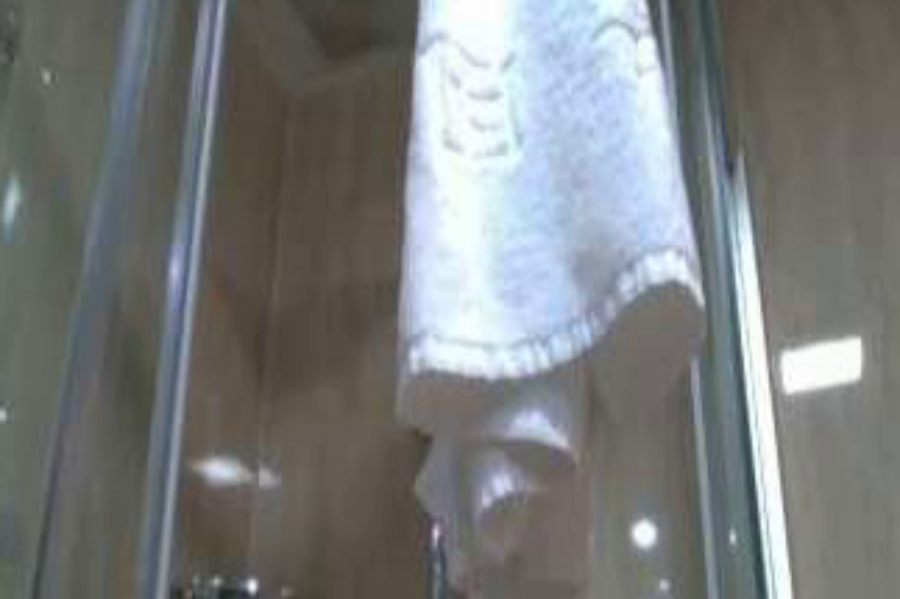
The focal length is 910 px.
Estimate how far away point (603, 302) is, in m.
0.547
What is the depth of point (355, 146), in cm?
179.3
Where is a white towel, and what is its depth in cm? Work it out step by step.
Position in the image: (553, 302)
Edges: (409, 147), (677, 156)
Size in the image = √((677 - 409)² + (156 - 147)²) = 268 px
Real size ≈ 18.0 cm
Distance = focal length × real size / size in the image = 910 × 18.0 / 268 = 61.1 cm
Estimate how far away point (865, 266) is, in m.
1.298
